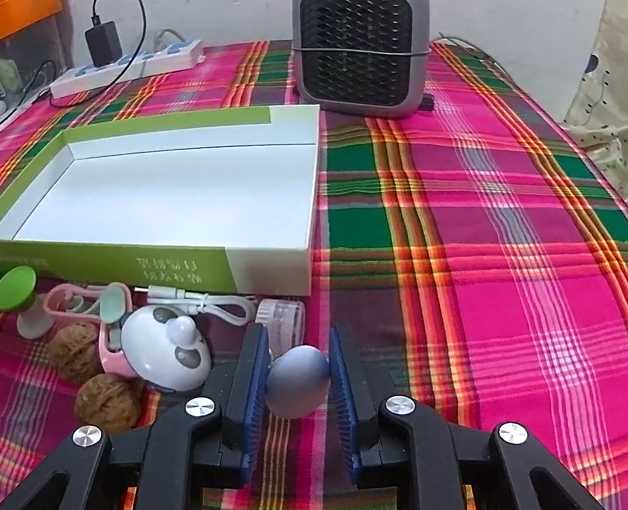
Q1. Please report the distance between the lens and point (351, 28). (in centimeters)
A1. around 25.6 cm

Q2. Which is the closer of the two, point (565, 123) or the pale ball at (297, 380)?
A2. the pale ball at (297, 380)

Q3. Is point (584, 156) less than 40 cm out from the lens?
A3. yes

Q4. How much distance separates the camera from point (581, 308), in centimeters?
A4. around 17.2 cm

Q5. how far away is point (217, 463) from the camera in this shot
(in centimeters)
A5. around 6.6 cm

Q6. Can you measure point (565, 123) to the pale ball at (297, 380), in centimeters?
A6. around 75.5 cm

